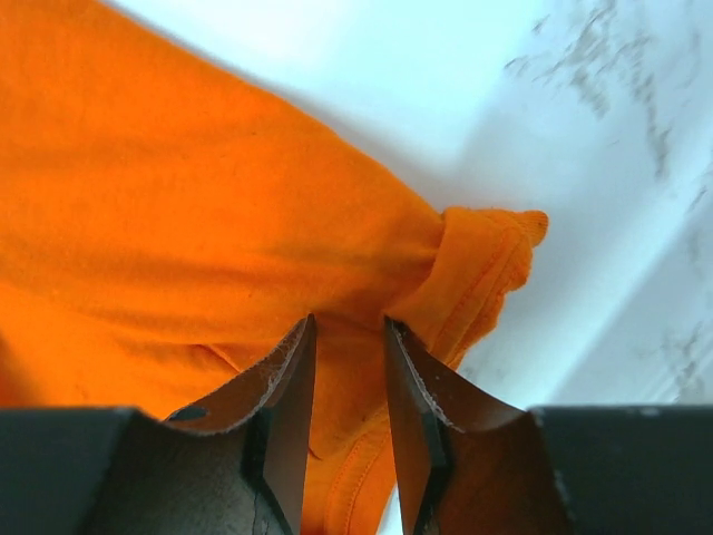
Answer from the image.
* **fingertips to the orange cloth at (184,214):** 0.066 m.
